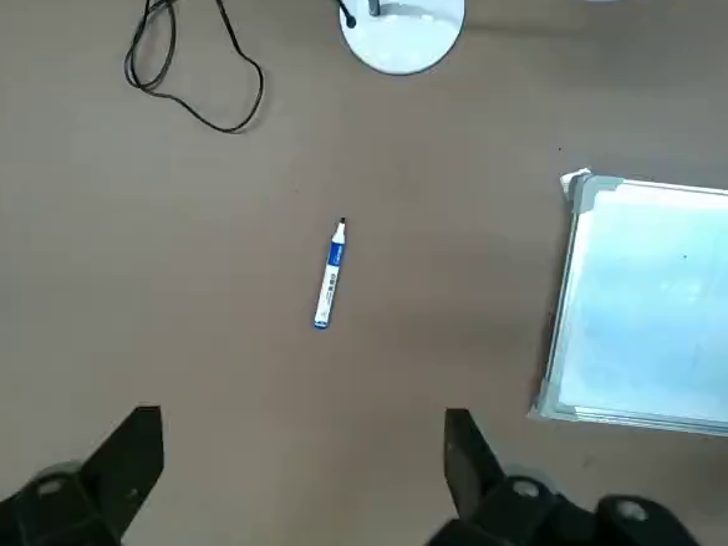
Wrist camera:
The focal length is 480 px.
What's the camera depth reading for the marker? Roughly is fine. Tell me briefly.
57 cm.
